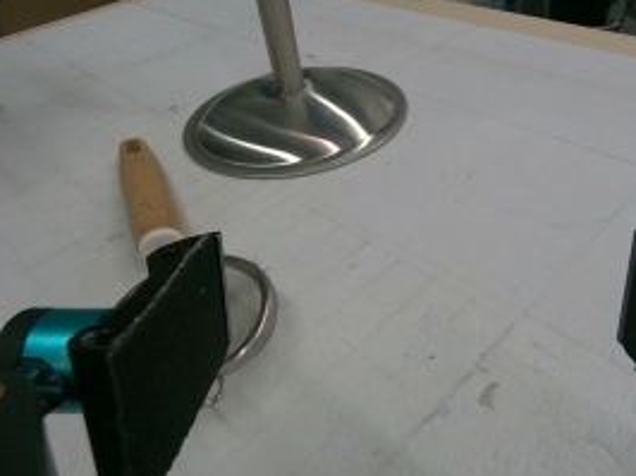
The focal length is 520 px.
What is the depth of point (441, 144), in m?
0.300
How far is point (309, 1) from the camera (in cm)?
54.1
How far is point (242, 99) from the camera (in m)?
0.356
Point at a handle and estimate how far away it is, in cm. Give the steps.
Location: (149, 206)
Edge pixels: (125, 201), (168, 187)
Apparent span = √((168 − 125)² + (201 − 187)²) = 45 px
Actual span ≈ 2.2 cm
Depth = focal length × actual span / apparent span = 520 × 2.2 / 45 = 25.4 cm
